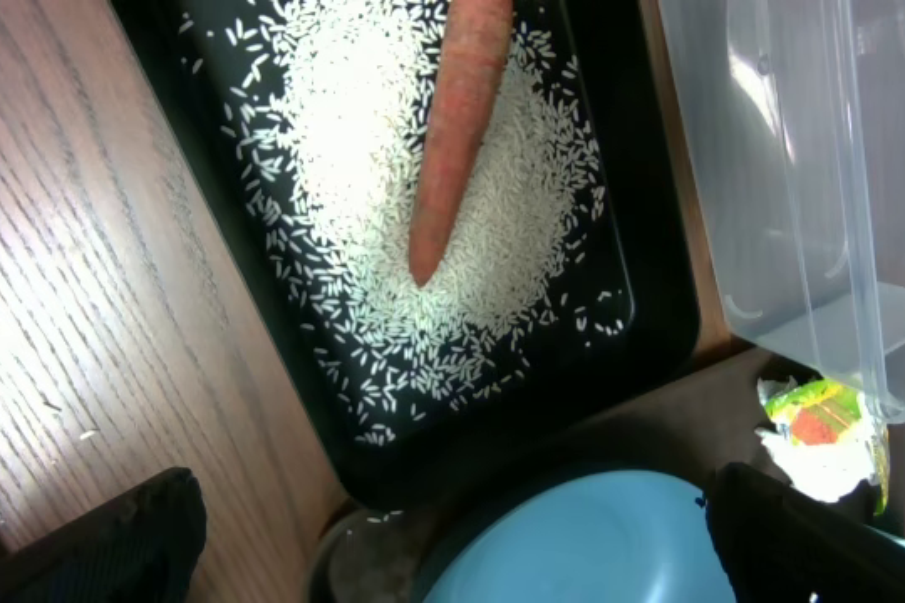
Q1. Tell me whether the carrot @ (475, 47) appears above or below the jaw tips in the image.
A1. above

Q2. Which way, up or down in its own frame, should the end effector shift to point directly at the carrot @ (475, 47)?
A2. up

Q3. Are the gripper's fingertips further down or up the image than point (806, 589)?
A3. up

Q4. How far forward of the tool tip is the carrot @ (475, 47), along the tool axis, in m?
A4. 0.167

